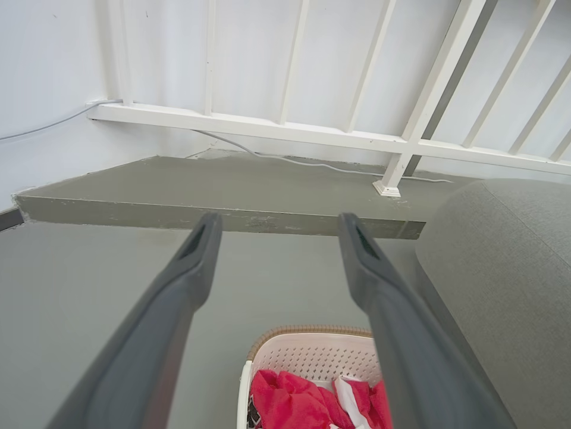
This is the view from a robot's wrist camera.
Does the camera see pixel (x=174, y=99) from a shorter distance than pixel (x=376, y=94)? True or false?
True
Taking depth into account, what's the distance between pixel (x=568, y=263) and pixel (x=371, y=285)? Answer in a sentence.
The actual distance between pixel (x=568, y=263) and pixel (x=371, y=285) is close to 516 millimeters.
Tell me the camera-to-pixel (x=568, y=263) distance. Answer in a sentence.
In this image, the depth of pixel (x=568, y=263) is roughly 423 millimeters.
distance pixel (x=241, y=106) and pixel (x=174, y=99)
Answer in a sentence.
Taking depth into account, pixel (x=241, y=106) and pixel (x=174, y=99) are 223 millimeters apart.
